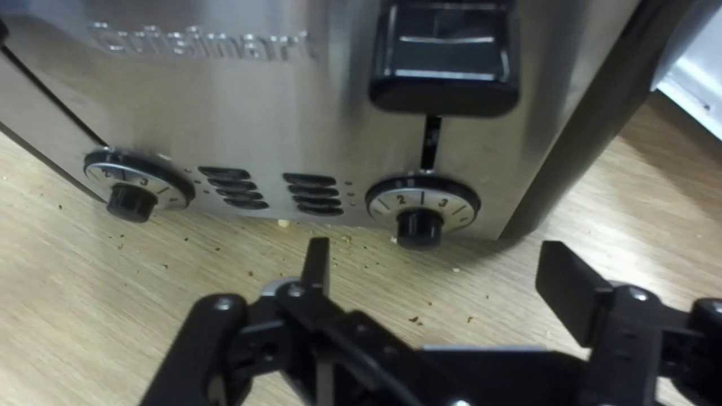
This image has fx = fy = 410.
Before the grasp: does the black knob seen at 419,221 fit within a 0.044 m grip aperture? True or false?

true

